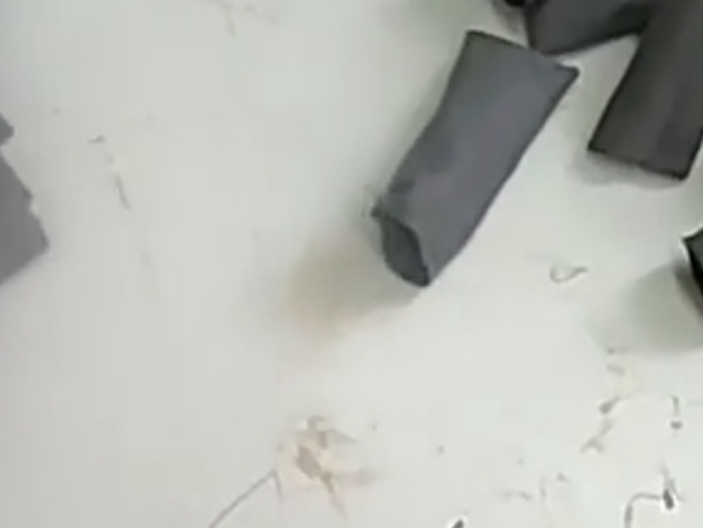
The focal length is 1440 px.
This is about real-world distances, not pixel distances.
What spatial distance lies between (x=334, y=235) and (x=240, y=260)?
0.033 m

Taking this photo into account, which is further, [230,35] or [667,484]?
[230,35]

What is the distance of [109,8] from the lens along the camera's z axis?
0.555 metres

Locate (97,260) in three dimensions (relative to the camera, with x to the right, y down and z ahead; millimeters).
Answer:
(-86, -1, 496)

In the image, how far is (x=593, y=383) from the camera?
1.516 feet

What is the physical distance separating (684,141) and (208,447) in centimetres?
19.6

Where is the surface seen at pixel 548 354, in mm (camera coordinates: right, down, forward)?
(65, 29, 468)

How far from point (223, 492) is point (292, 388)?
4.1cm

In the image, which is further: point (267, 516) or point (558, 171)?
point (558, 171)

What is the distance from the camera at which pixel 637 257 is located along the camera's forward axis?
485 mm

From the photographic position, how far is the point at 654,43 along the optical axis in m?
0.504

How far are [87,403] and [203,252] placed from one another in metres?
0.066

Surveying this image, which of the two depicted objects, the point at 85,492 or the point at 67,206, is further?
the point at 67,206

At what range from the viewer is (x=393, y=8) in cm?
55.0

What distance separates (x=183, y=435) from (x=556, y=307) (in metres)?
0.129

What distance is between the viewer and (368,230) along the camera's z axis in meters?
0.494

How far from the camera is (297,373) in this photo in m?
0.470

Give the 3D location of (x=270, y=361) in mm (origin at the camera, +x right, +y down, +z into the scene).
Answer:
(-27, 32, 474)

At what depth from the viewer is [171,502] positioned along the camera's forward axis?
1.470 ft

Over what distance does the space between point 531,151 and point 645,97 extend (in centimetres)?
4.4

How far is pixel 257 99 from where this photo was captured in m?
0.534
